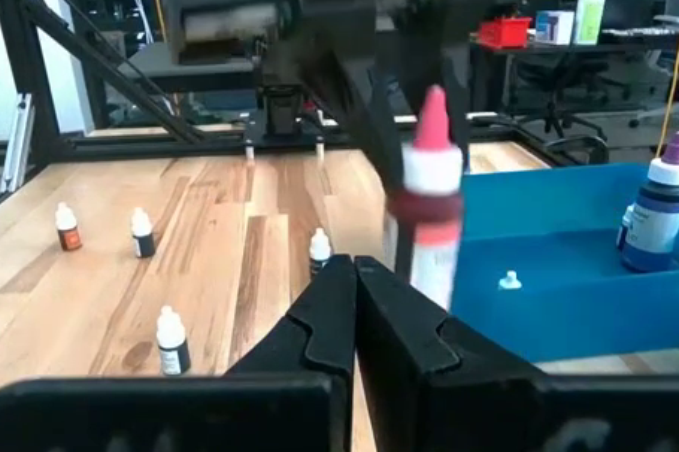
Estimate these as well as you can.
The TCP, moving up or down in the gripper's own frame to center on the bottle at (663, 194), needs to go 3 inches down.
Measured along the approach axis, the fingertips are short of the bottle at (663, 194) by 11 inches.
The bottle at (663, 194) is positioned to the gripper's right.
